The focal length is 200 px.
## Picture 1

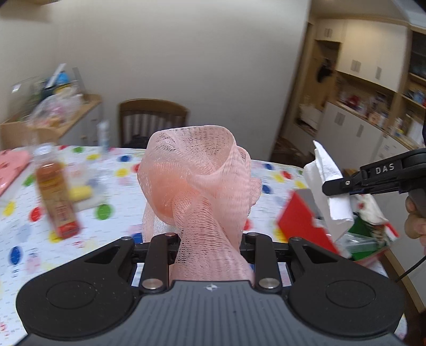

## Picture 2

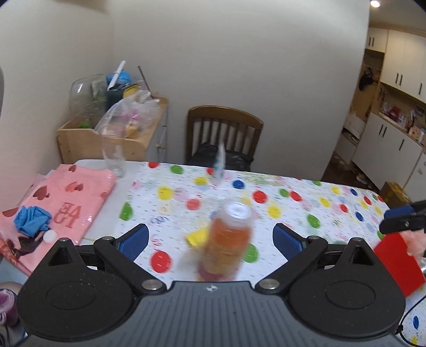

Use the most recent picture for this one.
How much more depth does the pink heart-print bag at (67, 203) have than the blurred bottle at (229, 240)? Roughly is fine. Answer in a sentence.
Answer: Relative to the camera, the pink heart-print bag at (67, 203) is deeper than the blurred bottle at (229, 240) by 0.16 metres.
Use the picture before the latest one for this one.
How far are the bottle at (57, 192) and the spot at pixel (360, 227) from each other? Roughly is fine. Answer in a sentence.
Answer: Measured in 3D, the distance from the bottle at (57, 192) to the spot at pixel (360, 227) is 0.59 metres.
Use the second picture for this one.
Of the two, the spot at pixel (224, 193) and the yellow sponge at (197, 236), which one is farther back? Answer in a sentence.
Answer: Comparing how far the spot at pixel (224, 193) and the yellow sponge at (197, 236) are from the camera, the farther is the spot at pixel (224, 193).
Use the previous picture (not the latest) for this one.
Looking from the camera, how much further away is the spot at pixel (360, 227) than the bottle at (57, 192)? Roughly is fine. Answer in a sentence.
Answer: Relative to the bottle at (57, 192), the spot at pixel (360, 227) is further back by 0.07 metres.
